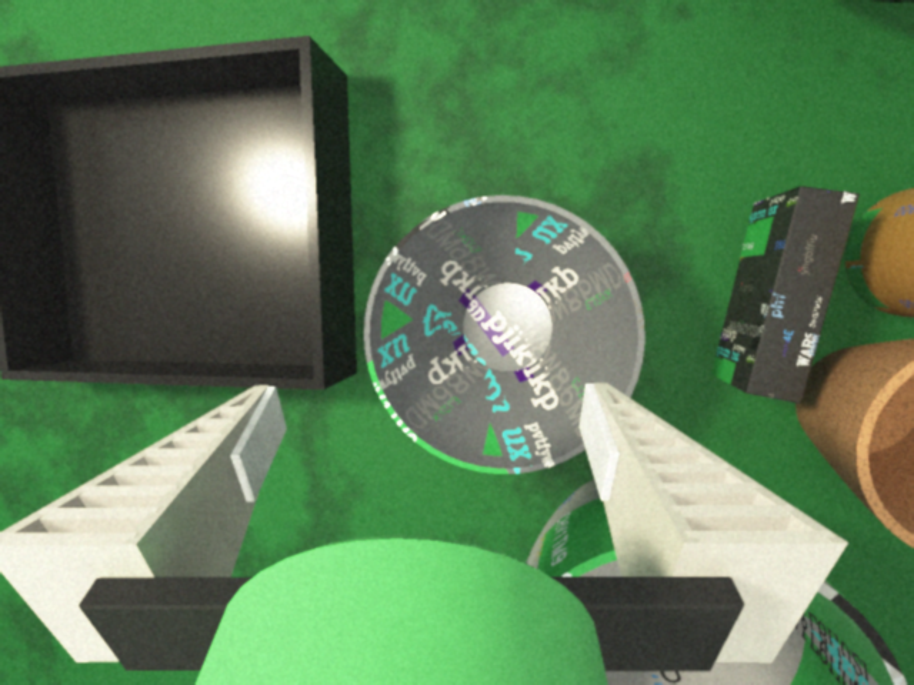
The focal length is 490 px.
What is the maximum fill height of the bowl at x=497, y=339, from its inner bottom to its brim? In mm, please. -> 61 mm
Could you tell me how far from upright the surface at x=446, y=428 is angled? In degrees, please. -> 27 degrees
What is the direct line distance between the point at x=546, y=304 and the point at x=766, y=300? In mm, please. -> 110 mm
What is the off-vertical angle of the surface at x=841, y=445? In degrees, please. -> 8 degrees
